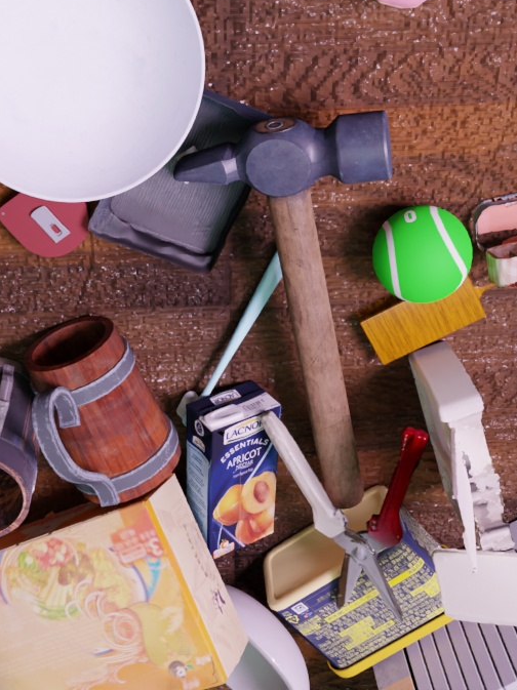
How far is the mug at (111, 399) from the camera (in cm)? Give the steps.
Endpoints: (47, 330), (140, 497)
Actual size ≈ 13.1 cm
Size in the image = sqrt((140 - 47)^2 + (497 - 330)^2) = 191 px
Focal length ≈ 940 px
Depth = focal length * actual size / size in the image = 940 * 13.1 / 191 = 64.5 cm
